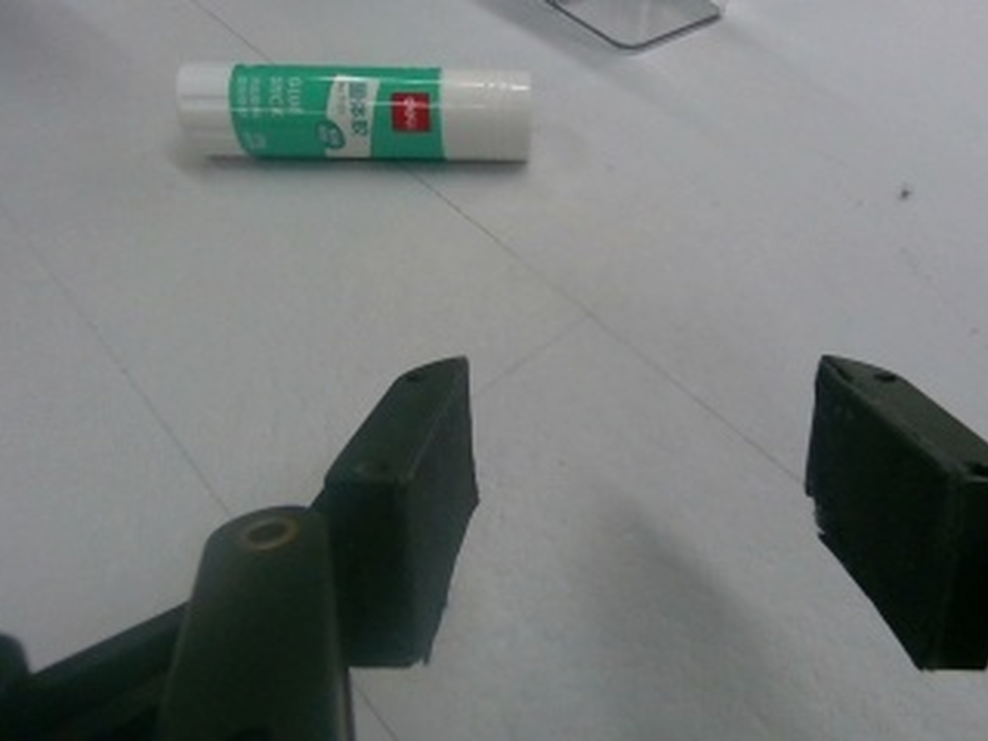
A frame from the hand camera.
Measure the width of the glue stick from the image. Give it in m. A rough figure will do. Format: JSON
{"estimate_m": 0.02}

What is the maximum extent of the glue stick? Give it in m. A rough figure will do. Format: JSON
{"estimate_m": 0.09}

